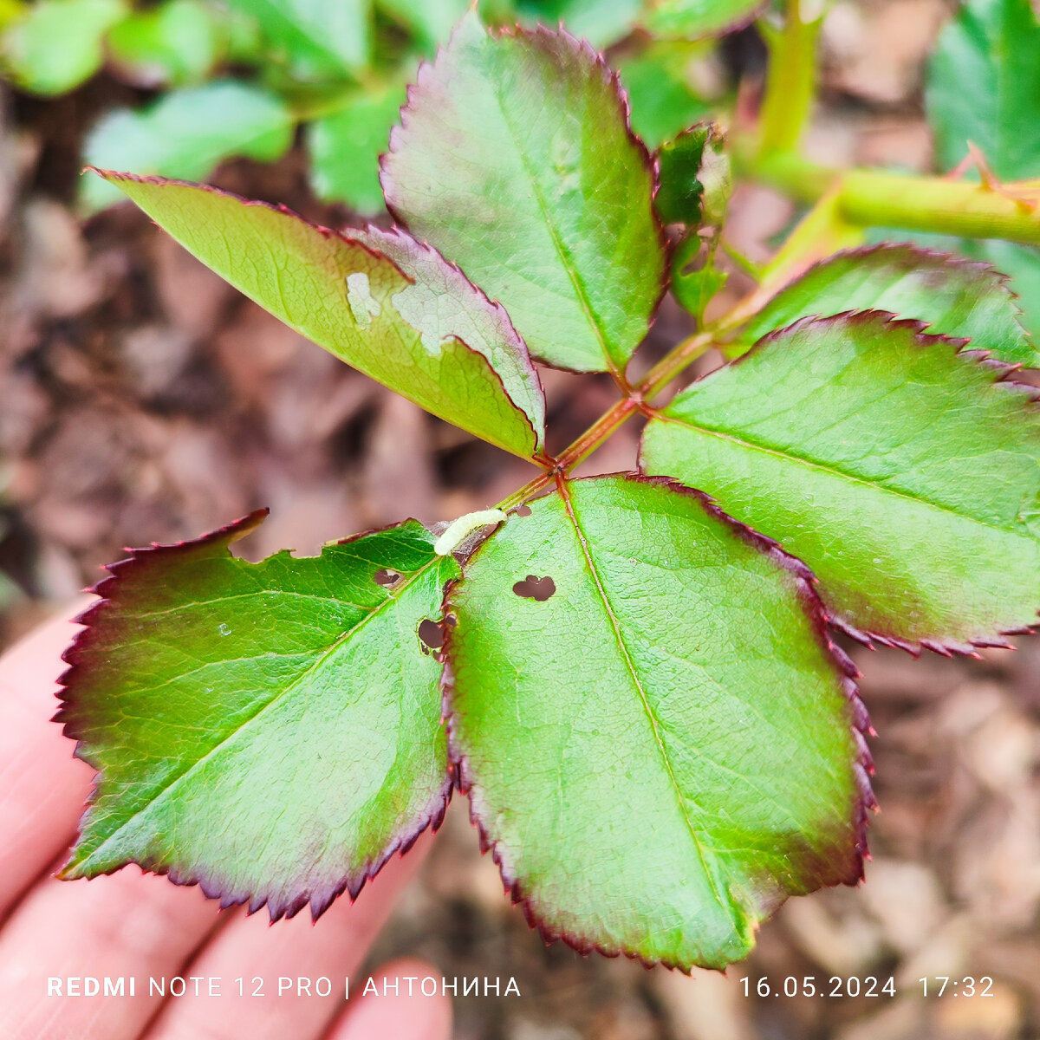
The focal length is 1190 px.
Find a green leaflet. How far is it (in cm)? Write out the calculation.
Location: (649, 721)
Edge pixels: (557, 492), (740, 953)
Apparent size = √((740 − 557)² + (953 − 492)²) = 496 px
Physical size ≈ 5.1 cm
Depth = focal length × physical size / apparent size = 1190 × 5.1 / 496 = 12.2 cm
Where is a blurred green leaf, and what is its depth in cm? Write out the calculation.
Location: (186, 134)
Edge pixels: (87, 161), (288, 109)
Apparent size = √((288 − 87)² + (161 − 109)²) = 208 px
Physical size ≈ 3.5 cm
Depth = focal length × physical size / apparent size = 1190 × 3.5 / 208 = 20.0 cm
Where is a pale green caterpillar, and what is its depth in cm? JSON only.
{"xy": [464, 529], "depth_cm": 12.9}
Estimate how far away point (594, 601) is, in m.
0.127
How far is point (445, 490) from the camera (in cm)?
26.1
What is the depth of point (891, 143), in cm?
25.3
